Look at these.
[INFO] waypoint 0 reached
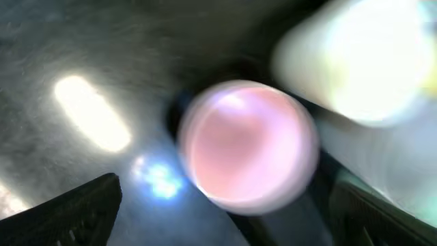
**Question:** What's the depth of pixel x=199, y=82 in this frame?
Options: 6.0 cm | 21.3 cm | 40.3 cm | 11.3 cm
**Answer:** 21.3 cm

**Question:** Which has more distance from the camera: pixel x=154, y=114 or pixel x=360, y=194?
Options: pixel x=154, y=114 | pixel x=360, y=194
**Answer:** pixel x=154, y=114

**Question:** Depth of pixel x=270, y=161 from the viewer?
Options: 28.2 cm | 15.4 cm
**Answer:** 15.4 cm

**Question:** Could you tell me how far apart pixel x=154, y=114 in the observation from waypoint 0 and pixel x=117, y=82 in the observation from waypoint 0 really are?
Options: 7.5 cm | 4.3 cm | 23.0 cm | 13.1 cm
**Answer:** 4.3 cm

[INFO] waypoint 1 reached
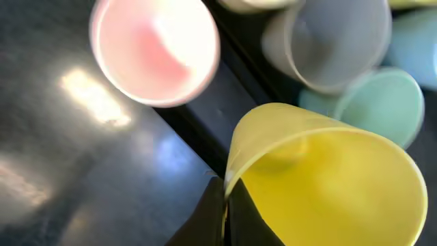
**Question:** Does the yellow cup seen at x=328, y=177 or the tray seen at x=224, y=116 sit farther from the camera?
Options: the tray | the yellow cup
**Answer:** the tray

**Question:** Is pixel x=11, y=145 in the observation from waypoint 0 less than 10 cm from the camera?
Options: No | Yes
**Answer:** No

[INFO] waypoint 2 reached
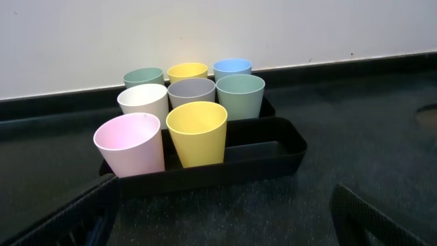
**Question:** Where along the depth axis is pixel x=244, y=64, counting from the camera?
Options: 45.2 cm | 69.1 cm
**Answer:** 45.2 cm

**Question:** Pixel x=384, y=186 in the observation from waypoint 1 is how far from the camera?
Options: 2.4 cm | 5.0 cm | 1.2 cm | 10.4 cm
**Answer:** 10.4 cm

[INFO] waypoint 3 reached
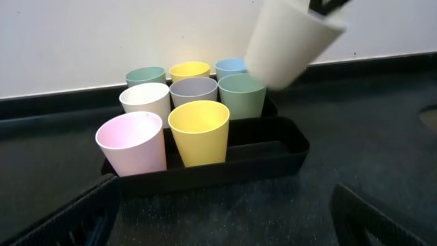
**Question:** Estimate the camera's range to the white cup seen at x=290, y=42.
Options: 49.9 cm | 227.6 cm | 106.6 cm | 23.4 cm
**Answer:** 23.4 cm

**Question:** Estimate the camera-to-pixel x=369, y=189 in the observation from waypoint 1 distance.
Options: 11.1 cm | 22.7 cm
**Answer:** 11.1 cm

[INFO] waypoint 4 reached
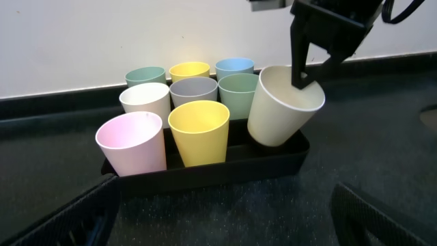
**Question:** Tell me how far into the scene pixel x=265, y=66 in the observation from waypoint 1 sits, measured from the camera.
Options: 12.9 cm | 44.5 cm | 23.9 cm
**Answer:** 23.9 cm

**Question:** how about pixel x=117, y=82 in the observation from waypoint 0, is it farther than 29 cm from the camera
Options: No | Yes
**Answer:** No

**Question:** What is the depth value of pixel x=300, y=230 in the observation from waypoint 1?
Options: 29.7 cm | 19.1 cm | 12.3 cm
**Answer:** 12.3 cm

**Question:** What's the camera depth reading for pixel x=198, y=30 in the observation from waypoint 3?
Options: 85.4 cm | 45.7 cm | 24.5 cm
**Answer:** 45.7 cm

